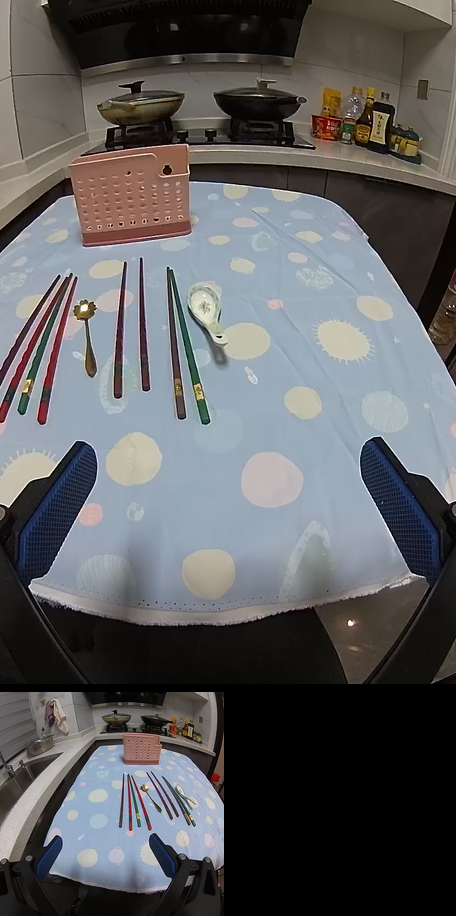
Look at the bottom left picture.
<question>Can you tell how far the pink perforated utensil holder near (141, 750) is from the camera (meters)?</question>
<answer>0.418 m.</answer>
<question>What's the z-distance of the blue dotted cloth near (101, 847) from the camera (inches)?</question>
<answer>The blue dotted cloth near (101, 847) sits about 8.9 in away.</answer>
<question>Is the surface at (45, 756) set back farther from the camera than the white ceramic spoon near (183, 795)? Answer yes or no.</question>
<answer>Yes</answer>
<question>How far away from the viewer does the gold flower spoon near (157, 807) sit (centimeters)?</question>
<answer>Roughly 29.0 cm.</answer>
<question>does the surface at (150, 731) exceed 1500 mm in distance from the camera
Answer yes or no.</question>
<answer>No</answer>
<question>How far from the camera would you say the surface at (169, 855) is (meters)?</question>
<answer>Depth: 0.070 m.</answer>
